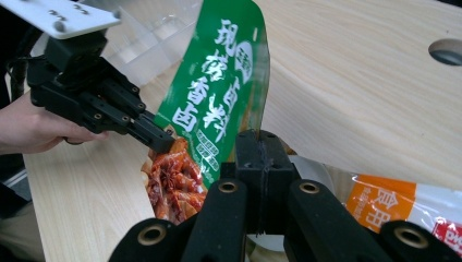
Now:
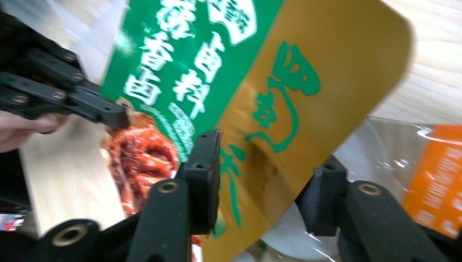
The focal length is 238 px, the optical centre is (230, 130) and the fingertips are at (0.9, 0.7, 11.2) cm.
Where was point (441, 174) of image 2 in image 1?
[361, 201]
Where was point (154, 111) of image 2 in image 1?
[189, 137]
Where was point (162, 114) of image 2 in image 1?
[192, 139]
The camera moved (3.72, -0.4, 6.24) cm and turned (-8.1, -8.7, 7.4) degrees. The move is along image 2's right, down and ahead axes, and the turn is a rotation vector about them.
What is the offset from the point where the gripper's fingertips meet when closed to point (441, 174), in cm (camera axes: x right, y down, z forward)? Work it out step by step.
Same point in image 1: (361, 201)
Lens distortion: small
Without the rotation = (361, 201) rotated by (8.1, 8.7, -7.4) degrees = (415, 150)
Parallax in x = 415 − 441 = -26 px
Pixels from centre = 415 − 230 = 185 px
Depth = (focal length × move right − pixels from centre × move ahead) ÷ parallax = (238 × 3.72 − 185 × 6.24) ÷ (-26) = (885.36 − 1154.4) ÷ (-26) = -269.04 ÷ (-26) = 10.3 cm
Right of the camera ≈ 9.3 cm
Down from the camera ≈ 1.9 cm
From the fingertips = (right, down, depth) − fingertips = (9.3, 1.9, 10.3) − (0.9, 0.7, 11.2) = (8.4, 1.2, -0.9) cm
Would closing now pinch that exact spot? no
